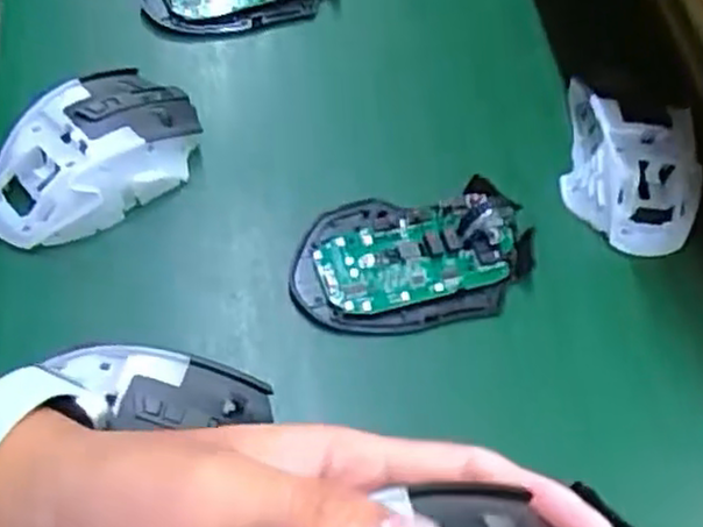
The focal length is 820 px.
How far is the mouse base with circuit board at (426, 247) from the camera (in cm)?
39.3
